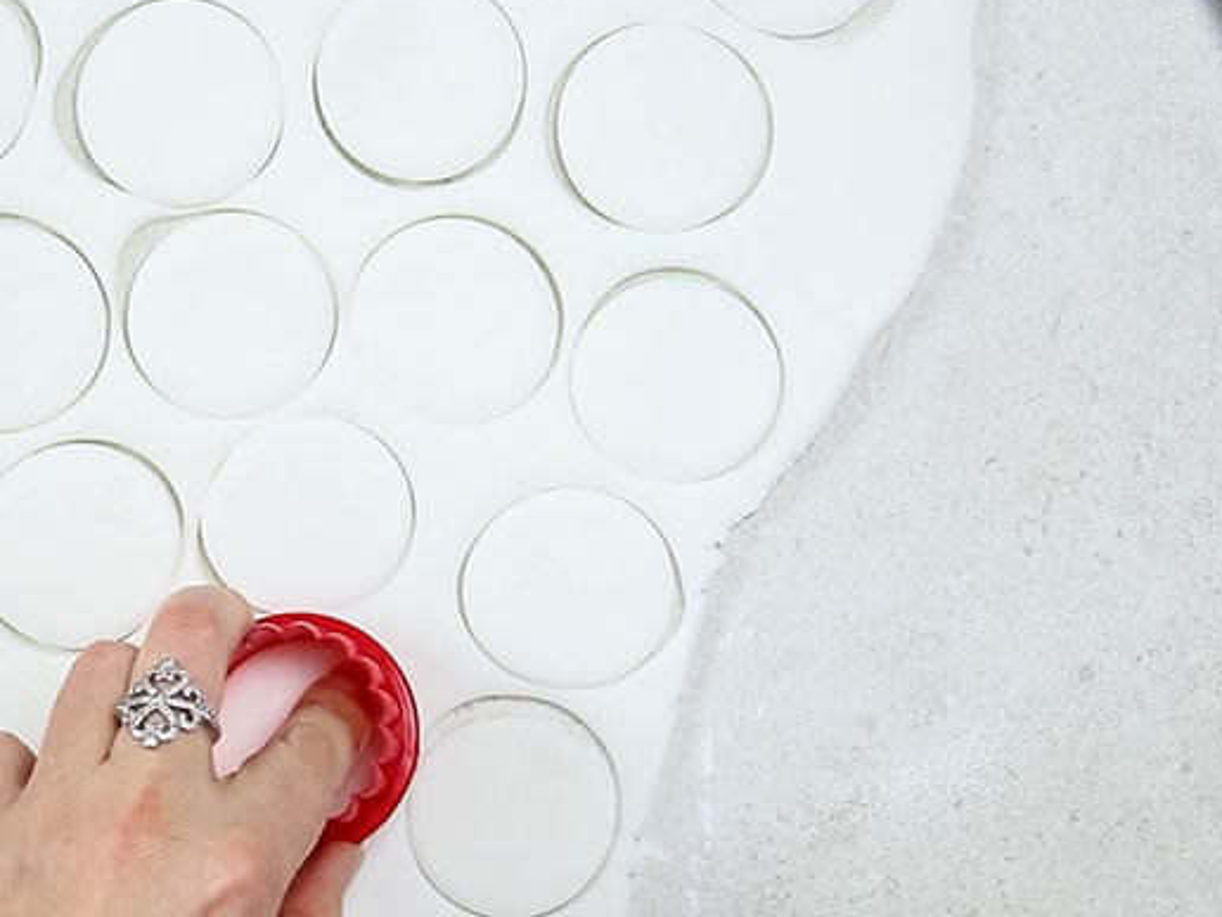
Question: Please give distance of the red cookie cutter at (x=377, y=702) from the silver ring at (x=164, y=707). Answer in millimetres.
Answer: about 82 millimeters

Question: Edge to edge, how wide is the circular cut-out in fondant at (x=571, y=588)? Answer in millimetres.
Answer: about 56 millimeters

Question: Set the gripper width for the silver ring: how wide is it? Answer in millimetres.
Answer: about 22 millimeters

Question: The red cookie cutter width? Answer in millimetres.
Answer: about 52 millimeters

